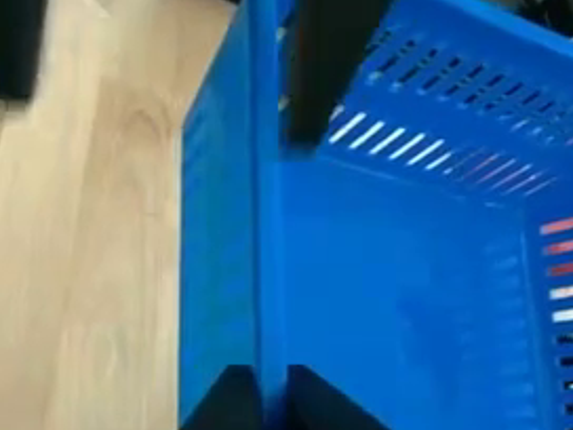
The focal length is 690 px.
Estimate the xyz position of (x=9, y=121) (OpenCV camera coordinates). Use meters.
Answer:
(-0.142, -0.048, 0.340)

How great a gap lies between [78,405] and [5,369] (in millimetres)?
35

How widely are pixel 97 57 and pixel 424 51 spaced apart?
0.283 meters

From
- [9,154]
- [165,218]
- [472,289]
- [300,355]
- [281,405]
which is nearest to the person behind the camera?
[281,405]

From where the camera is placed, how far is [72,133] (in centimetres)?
35.9

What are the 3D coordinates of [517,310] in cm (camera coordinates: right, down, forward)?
(7.0, 3.0, 21.7)

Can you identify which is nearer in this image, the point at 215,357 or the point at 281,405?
the point at 281,405

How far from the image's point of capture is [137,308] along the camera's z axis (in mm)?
321

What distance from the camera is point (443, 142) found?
194mm

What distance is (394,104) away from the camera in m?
0.178

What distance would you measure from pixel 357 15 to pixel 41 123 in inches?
11.80

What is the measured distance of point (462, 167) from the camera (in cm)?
20.7

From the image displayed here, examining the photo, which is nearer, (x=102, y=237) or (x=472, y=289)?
(x=472, y=289)

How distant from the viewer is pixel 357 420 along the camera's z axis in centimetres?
8.3

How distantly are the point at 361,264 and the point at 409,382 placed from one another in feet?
0.112

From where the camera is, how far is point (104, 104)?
0.383 m

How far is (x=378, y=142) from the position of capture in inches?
7.47

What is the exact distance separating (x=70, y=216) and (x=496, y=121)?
8.45 inches

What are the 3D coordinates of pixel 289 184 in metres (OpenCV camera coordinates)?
(0.000, -0.008, 0.182)

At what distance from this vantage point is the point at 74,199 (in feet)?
1.103

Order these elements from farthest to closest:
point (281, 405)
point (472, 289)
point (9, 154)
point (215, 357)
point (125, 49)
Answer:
point (125, 49) > point (9, 154) > point (472, 289) > point (215, 357) > point (281, 405)

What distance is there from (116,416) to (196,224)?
0.176 meters

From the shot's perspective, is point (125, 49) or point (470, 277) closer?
point (470, 277)
